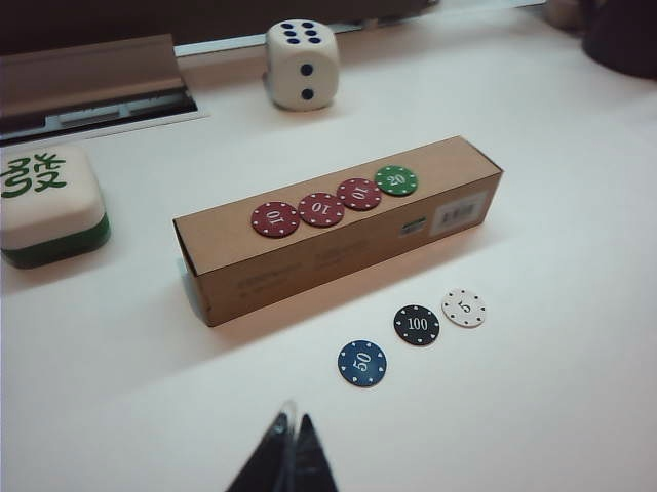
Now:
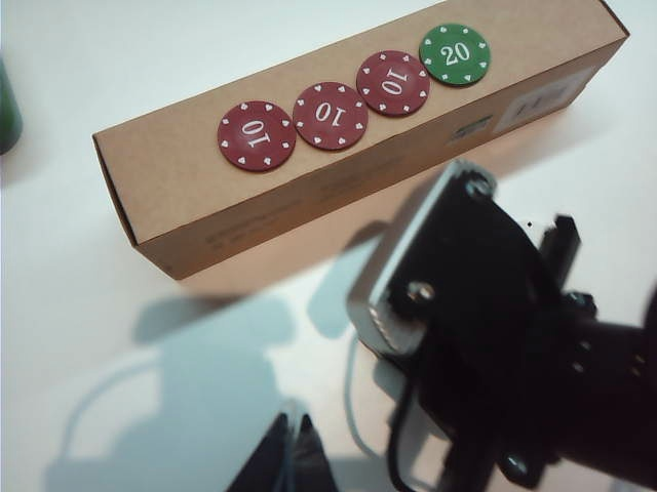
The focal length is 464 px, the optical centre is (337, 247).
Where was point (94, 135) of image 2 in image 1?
[174, 220]
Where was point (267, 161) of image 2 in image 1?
[281, 231]
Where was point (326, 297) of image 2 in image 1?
[319, 338]
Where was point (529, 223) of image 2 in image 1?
[462, 291]
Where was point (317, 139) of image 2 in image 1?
[313, 220]
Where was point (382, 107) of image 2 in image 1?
[352, 204]
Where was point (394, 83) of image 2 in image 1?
[359, 193]
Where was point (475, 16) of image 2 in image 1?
[408, 163]
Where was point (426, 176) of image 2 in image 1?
[388, 263]
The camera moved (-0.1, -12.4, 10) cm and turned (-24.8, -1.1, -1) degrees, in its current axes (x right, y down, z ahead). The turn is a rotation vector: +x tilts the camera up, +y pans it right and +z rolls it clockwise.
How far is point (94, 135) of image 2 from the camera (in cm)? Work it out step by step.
Match in image 1: (174, 220)
Lens distortion: small
Corrected for the turn = (174, 220) rotated by (24.8, 1.1, 1) degrees = (166, -3)
Disparity in y = -3 - 135 = -138 px
Pixels from centre = -3 - 247 = -250 px
Depth = (focal length * move down - pixels from centre * move ahead) / disparity = (464 * (-12.4) - (-250) * 10) / (-138) = (-5753.6 - (-2500)) / (-138) = -3253.6 / (-138) = 23.6 cm
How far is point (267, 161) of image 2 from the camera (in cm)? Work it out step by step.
Match in image 1: (281, 231)
Lens distortion: small
Corrected for the turn = (281, 231) rotated by (24.8, 1.1, 1) degrees = (286, 12)
Disparity in y = 12 - 161 = -149 px
Pixels from centre = 12 - 247 = -235 px
Depth = (focal length * move down - pixels from centre * move ahead) / disparity = (464 * (-12.4) - (-235) * 10) / (-149) = (-5753.6 - (-2350)) / (-149) = -3403.6 / (-149) = 22.8 cm
